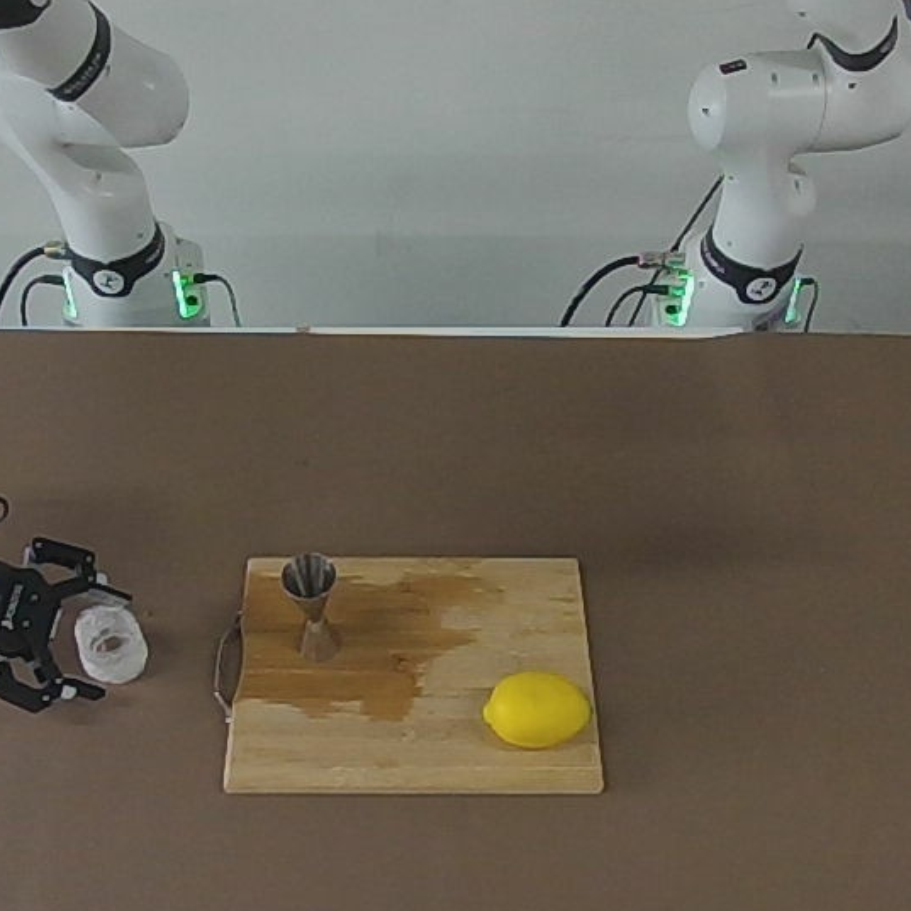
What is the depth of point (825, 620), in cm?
101.5
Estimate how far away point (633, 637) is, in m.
1.004
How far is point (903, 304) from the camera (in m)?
2.061
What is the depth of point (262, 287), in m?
2.014
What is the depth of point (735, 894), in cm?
86.1
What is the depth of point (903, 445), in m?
1.148
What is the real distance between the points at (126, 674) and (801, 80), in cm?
92.2
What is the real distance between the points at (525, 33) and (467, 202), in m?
0.321
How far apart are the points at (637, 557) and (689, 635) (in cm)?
9.8
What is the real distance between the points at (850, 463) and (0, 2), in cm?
92.2
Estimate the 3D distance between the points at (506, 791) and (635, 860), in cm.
12.1
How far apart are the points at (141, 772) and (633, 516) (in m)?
0.550
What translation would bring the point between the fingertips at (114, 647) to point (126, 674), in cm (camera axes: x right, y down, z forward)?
1.1, 2.5, 0.0
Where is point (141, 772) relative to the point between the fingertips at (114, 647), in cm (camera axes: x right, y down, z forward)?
3.6, 10.6, -4.1
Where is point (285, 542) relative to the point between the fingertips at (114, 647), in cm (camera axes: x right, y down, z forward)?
14.4, -9.5, 11.0
